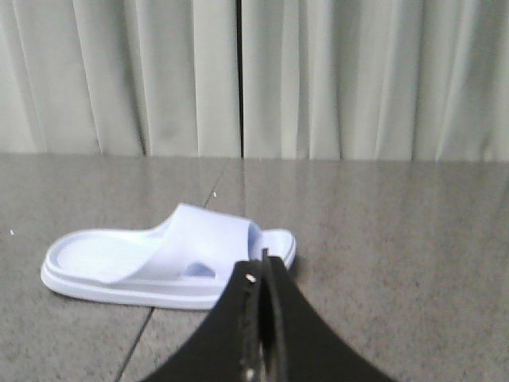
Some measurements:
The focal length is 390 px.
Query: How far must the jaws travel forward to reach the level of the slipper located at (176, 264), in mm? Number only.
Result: 189
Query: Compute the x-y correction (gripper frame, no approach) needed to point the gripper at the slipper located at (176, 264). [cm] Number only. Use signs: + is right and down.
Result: [-7, 11]
